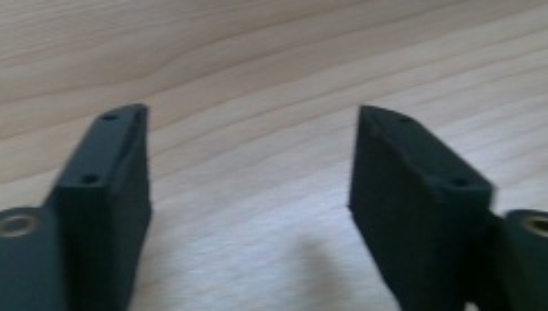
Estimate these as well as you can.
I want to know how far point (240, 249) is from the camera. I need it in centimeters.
12 cm
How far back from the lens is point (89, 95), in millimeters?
138 mm
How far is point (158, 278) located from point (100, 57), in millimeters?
72 mm
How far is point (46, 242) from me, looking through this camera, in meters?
0.07 m
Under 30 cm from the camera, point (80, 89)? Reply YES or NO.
YES
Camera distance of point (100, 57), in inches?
6 in
